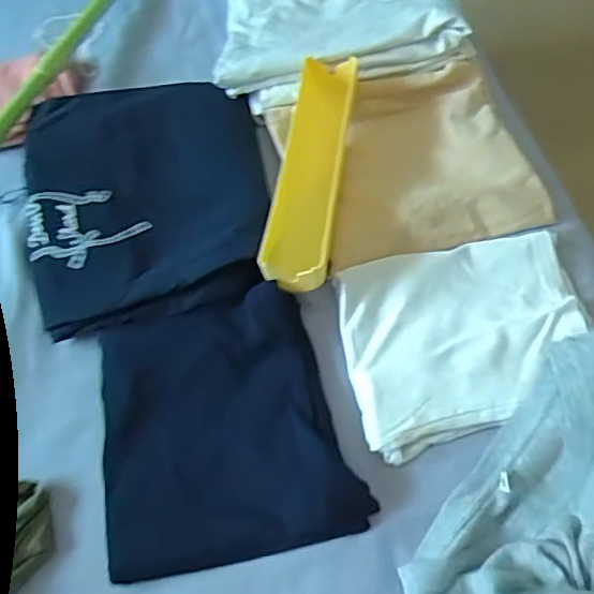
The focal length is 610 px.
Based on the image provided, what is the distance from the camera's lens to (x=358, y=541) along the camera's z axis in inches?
18.47

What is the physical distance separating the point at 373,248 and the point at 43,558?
377mm

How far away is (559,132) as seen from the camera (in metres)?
1.819

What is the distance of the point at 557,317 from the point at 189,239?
1.111 feet

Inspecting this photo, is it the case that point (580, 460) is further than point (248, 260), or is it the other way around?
point (248, 260)

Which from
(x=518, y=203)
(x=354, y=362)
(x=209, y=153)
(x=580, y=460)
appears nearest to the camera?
(x=580, y=460)

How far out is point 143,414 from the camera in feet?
1.652

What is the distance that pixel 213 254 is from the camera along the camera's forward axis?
538 mm

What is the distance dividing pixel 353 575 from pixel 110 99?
52.2 cm

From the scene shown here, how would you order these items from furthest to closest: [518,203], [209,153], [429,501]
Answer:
[209,153] → [518,203] → [429,501]

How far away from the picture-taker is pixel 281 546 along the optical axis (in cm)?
46.9

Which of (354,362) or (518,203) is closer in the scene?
(354,362)

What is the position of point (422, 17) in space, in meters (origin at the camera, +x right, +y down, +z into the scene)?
(0.130, -0.288, 0.625)

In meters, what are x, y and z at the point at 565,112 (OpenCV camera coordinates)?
(0.828, -0.570, 1.871)

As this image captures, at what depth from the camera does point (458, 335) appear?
21.07 inches

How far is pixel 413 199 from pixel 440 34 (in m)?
0.192

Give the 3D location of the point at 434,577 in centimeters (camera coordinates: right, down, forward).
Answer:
(9.7, 19.7, 42.6)

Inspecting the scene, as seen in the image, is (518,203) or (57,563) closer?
(57,563)

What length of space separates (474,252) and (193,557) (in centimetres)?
36.2

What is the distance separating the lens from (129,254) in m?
0.558

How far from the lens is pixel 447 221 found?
1.878 feet

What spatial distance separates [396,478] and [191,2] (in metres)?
0.620

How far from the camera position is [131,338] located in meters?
0.535
